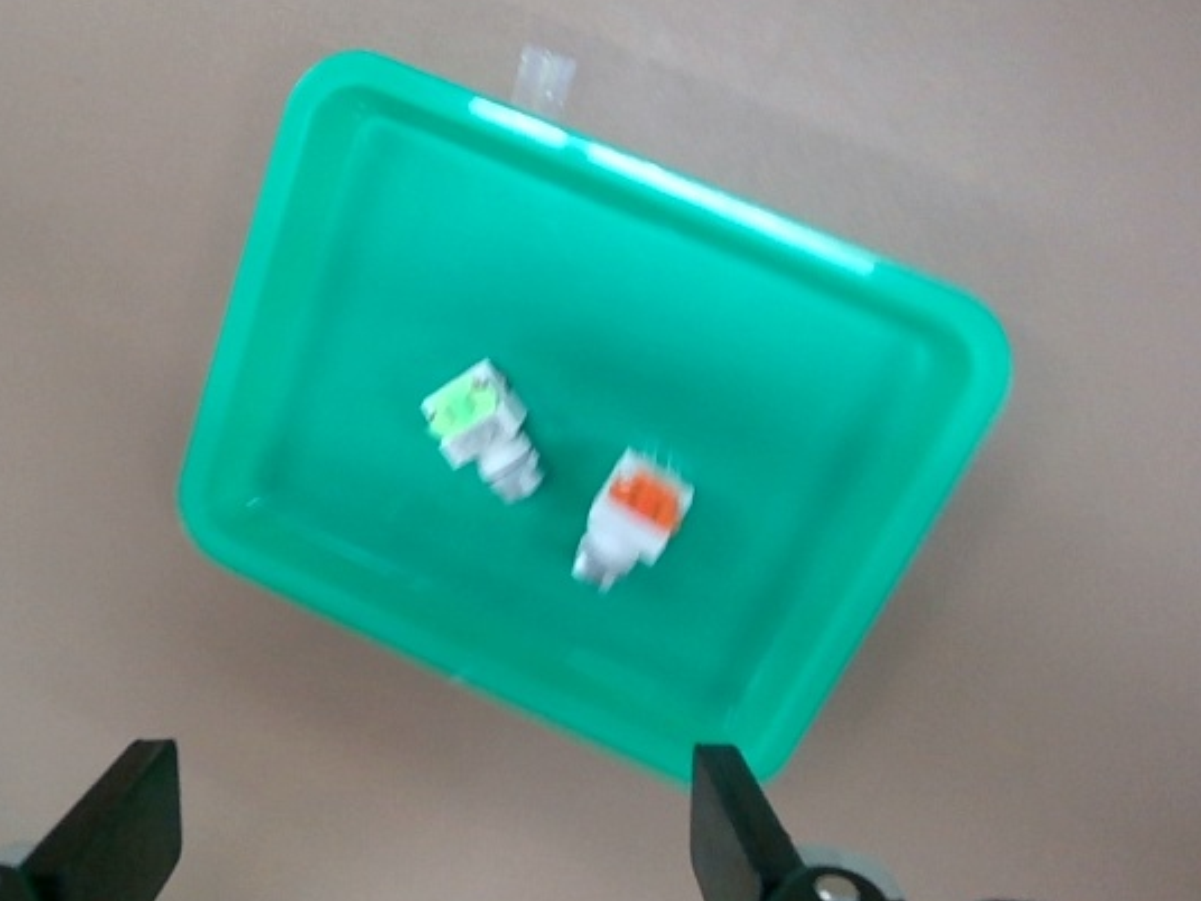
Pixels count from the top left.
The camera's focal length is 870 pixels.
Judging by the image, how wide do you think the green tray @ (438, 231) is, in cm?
33.1

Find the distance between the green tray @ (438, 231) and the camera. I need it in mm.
415

